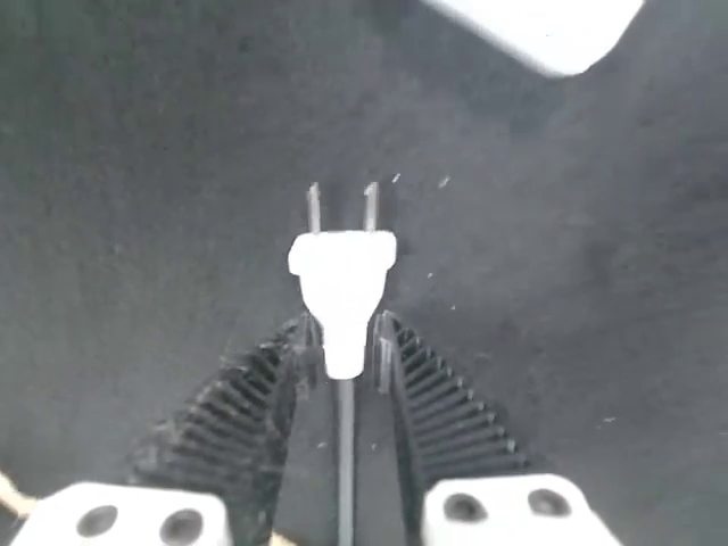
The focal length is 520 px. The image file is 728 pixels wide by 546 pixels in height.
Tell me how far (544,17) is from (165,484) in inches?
4.02

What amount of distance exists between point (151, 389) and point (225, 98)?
0.272 ft

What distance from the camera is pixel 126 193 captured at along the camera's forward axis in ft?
0.407

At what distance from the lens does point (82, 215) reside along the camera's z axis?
4.96 inches

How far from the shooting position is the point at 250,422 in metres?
0.092

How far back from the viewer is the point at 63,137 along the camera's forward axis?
0.390 ft

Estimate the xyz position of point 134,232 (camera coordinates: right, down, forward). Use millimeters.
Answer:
(-55, -8, 128)

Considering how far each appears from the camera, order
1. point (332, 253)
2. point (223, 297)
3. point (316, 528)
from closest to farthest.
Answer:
point (332, 253) → point (223, 297) → point (316, 528)

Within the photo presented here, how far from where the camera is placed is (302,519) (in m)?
0.162

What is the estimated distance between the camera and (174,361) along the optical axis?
5.58 inches

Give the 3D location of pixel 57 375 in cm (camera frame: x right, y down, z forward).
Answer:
(-8.3, 3.1, 14.4)

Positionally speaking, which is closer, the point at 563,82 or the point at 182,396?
the point at 563,82

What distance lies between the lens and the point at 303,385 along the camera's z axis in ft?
0.392

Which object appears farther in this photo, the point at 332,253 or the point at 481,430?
the point at 332,253

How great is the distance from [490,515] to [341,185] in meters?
0.078

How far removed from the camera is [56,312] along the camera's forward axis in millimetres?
136

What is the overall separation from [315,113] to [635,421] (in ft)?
0.407
